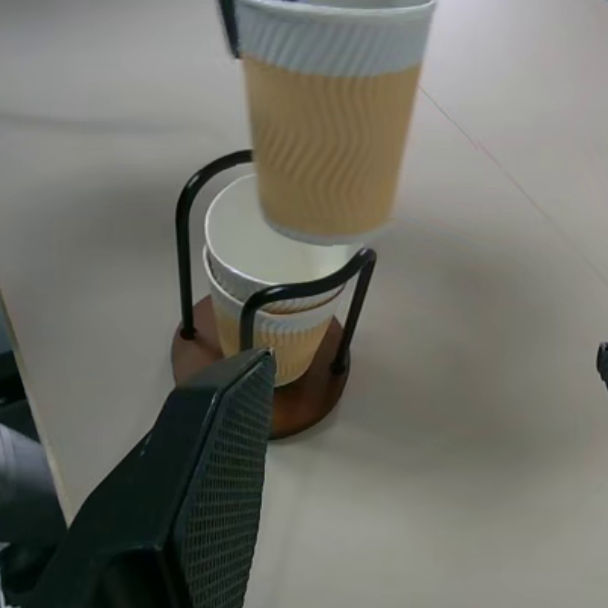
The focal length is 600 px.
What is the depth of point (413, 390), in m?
0.374
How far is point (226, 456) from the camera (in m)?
0.075
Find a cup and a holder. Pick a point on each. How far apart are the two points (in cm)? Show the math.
Cup: pixel (331, 56), depth ≈ 19.0 cm
Holder: pixel (301, 403), depth ≈ 34.7 cm
Offset across the image ≈ 14.4 cm
Depth offset = 34.7 - 19.0 = 15.7 cm
Total distance = √(offset across the image² + depth offset²) = √(14.4² + 15.7²) = 21.3 cm
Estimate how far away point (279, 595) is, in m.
0.289
